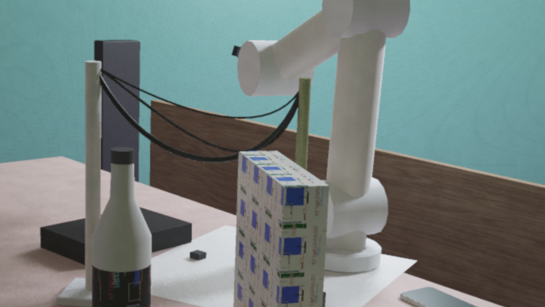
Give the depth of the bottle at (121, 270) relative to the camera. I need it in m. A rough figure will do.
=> ~1.1 m
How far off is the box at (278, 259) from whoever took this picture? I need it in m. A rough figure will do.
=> ~1.0 m
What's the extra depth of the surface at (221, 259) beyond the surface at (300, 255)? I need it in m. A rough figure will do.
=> ~0.7 m
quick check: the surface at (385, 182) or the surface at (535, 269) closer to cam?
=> The surface at (535, 269)
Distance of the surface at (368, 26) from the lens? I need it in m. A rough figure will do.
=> ~1.5 m
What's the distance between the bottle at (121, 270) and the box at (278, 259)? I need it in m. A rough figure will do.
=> ~0.2 m
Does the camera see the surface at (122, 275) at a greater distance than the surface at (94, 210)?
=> No
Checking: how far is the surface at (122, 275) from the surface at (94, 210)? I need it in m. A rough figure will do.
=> ~0.3 m
